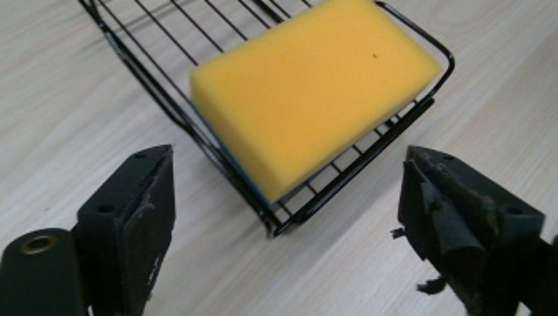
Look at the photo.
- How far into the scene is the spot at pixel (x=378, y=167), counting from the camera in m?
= 0.238
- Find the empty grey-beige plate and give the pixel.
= can't see any empty grey-beige plate
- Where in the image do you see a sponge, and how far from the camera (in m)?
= (x=315, y=90), 0.171 meters
